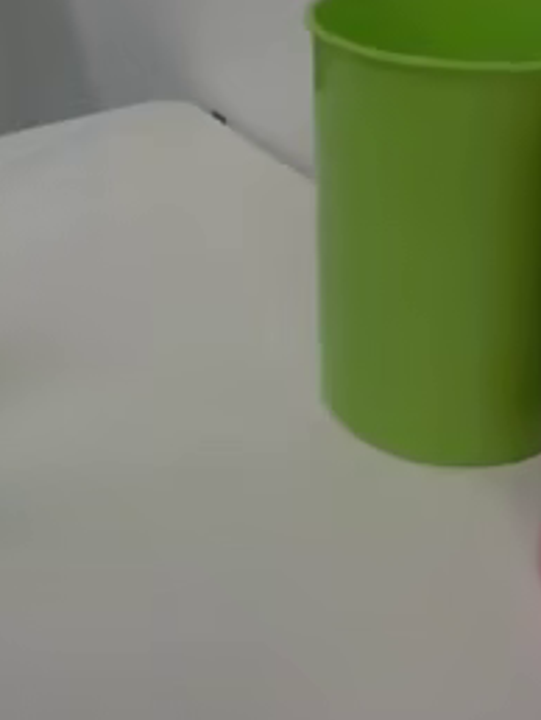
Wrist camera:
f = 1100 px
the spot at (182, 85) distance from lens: 1060 millimetres
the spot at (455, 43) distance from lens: 604 millimetres
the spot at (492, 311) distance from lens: 530 millimetres
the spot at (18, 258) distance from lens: 777 millimetres
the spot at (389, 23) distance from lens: 593 millimetres
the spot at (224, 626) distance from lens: 502 millimetres
